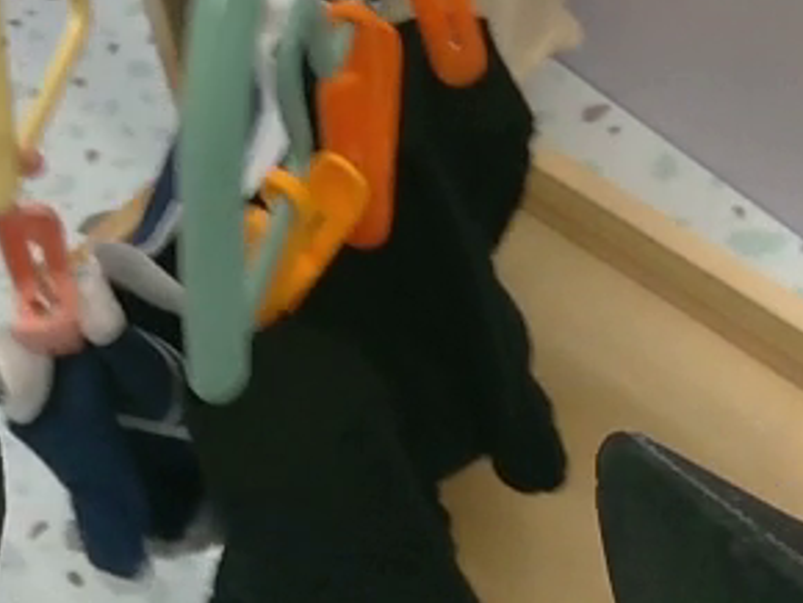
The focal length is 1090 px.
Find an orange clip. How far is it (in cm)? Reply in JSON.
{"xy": [358, 100], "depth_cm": 27.3}
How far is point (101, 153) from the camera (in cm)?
70.4
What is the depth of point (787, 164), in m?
0.592
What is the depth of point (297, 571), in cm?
36.2
